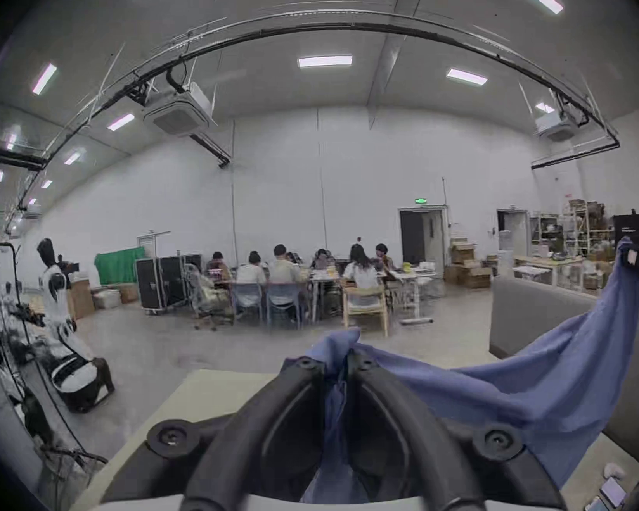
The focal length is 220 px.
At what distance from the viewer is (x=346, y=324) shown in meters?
2.88

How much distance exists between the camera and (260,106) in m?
5.38

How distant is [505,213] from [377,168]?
5.28m

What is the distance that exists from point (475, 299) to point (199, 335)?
5.12 m

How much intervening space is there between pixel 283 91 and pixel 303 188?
281.0 centimetres

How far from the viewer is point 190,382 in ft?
3.64

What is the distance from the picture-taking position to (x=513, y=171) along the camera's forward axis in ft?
18.21

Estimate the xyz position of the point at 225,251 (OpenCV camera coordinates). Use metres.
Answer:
(-2.712, -0.120, 6.061)

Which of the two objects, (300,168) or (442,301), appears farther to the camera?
(300,168)

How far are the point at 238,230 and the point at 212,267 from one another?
6.521 feet

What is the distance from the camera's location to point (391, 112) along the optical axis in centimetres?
564.1

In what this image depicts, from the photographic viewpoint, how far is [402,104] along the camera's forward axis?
5.46 metres

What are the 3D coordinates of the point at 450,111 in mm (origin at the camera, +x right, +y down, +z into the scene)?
(4240, -4832, 5414)

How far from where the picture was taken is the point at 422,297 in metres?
4.37

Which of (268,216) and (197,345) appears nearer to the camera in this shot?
(197,345)

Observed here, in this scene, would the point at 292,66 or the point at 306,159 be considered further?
the point at 306,159

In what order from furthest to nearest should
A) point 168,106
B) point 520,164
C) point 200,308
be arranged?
point 520,164 > point 200,308 > point 168,106

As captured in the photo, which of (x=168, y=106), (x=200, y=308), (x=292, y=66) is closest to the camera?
(x=168, y=106)

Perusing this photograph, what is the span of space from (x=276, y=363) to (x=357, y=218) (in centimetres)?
451.4

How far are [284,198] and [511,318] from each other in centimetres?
575.5

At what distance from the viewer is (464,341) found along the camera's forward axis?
2.13 metres

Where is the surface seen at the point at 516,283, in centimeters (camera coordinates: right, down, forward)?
(107.2, 15.5, 88.0)

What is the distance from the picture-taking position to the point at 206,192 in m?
6.01
